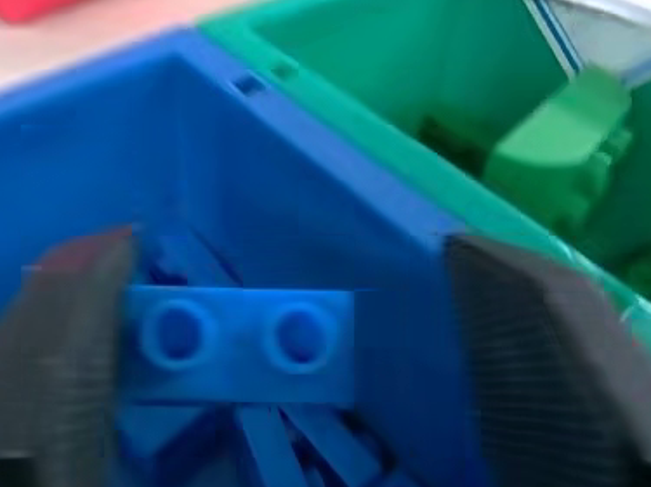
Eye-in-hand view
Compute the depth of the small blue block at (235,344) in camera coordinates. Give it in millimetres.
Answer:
approximately 97 millimetres
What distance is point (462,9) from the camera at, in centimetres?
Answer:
approximately 24.4 centimetres
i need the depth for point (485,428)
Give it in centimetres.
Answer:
approximately 9.2 centimetres
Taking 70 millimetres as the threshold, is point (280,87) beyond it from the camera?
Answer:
yes
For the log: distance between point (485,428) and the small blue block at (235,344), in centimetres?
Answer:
approximately 3.5 centimetres
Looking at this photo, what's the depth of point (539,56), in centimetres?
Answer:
approximately 23.5 centimetres
